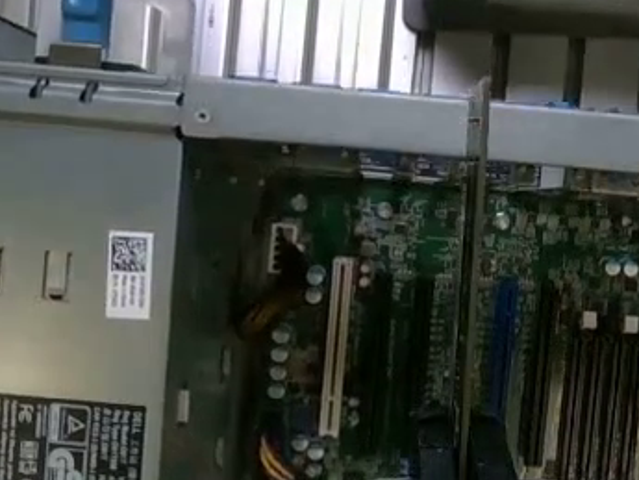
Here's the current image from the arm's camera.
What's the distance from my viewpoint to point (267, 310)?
296 mm
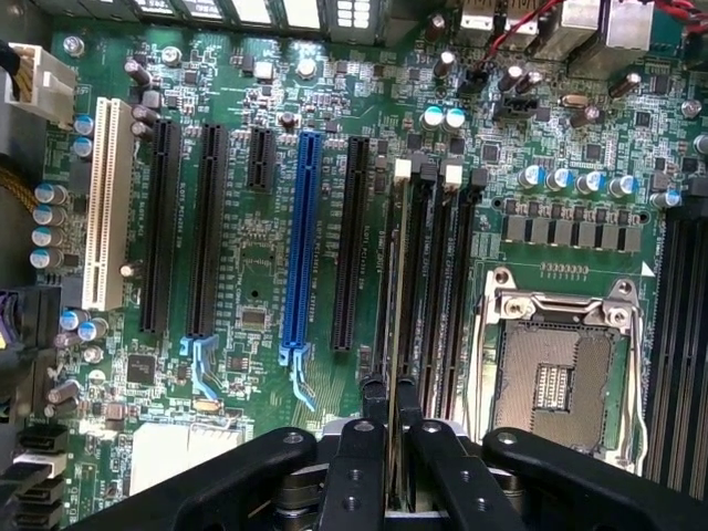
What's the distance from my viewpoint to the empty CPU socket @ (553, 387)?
191 mm
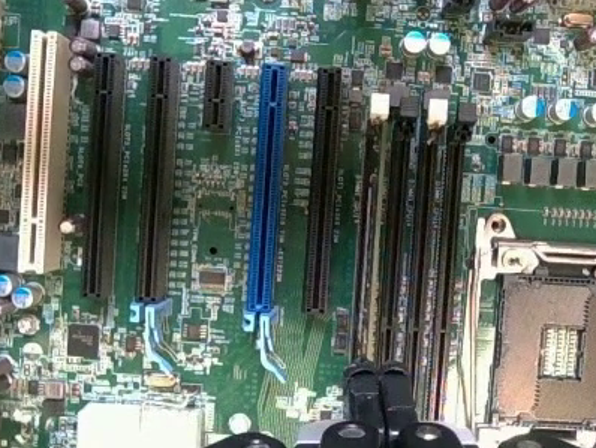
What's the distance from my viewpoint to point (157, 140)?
217 mm
